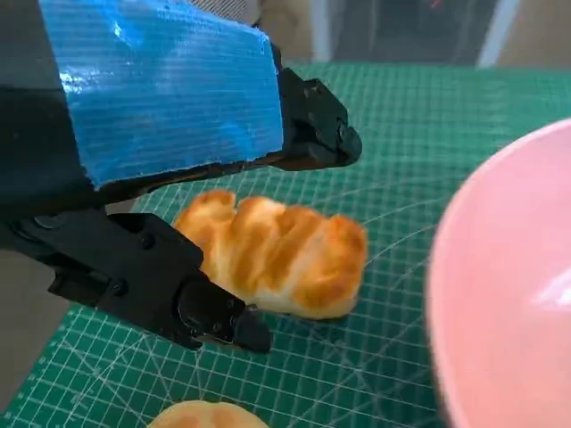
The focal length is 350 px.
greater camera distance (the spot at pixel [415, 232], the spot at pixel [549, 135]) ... spot at pixel [415, 232]
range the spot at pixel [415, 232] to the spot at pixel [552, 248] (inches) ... 3
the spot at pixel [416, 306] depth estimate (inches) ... 8
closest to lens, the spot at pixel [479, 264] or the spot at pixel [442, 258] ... spot at pixel [442, 258]
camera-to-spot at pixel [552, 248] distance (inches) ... 6
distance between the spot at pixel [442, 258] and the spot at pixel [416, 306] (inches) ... 4
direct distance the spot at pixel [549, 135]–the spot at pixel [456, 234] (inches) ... 2
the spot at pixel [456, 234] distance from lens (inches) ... 5
